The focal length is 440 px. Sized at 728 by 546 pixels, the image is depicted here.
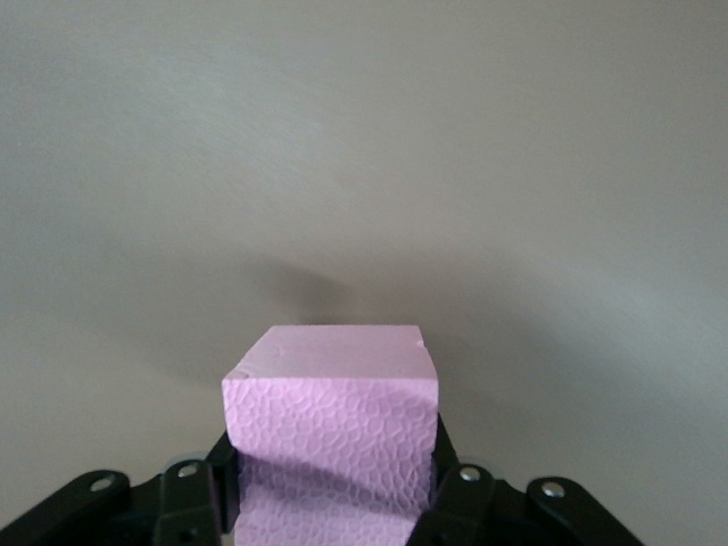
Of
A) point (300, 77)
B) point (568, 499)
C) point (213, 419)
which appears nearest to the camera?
point (568, 499)

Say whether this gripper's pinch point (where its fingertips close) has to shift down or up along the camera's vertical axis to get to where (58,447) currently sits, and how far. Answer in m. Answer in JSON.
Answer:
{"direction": "down", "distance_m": 0.031}

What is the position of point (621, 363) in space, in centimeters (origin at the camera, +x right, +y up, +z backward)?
(13.7, -4.6, -23.5)

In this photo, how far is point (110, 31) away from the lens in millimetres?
212

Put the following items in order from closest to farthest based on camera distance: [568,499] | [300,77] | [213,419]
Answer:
[568,499] → [300,77] → [213,419]

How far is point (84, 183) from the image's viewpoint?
0.221 m

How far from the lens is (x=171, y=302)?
0.229m

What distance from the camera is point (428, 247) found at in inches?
8.91

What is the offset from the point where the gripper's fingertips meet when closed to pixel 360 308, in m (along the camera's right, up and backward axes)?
(0.006, 0.046, -0.066)

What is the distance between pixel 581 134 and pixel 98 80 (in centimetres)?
24.1

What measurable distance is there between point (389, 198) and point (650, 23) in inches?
5.99

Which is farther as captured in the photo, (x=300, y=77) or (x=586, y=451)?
(x=586, y=451)

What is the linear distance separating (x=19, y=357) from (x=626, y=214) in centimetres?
32.7

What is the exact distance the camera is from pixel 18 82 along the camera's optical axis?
215 millimetres

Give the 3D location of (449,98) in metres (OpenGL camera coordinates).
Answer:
(0.041, 0.089, -0.217)

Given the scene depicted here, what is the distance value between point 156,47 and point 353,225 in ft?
0.424

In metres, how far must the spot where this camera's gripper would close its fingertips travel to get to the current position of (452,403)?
0.092

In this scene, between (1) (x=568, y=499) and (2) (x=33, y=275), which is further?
(2) (x=33, y=275)

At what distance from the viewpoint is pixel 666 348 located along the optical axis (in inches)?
9.23

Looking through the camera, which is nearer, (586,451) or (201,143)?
(201,143)

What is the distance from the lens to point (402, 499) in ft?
0.412

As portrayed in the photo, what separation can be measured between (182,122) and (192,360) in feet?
0.400

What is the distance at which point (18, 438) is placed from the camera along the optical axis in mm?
238

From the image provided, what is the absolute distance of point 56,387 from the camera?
23.5 cm

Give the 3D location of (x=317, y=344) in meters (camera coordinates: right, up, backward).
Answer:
(-0.017, -0.023, -0.151)

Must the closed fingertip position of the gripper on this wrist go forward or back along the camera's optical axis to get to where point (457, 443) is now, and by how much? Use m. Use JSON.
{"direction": "forward", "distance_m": 0.076}

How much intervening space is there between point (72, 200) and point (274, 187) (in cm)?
10.4
